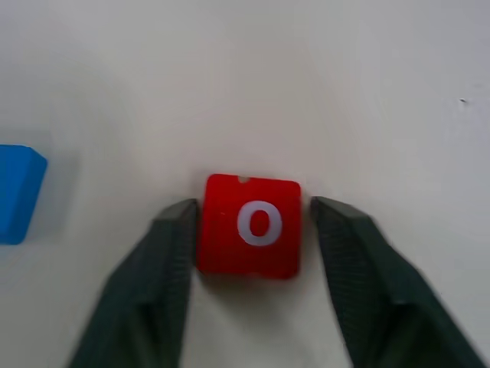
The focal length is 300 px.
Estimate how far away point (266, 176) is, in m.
0.12
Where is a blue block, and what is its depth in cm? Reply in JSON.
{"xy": [23, 166], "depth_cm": 9.9}
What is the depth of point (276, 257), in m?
0.10
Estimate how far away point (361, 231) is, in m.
0.07
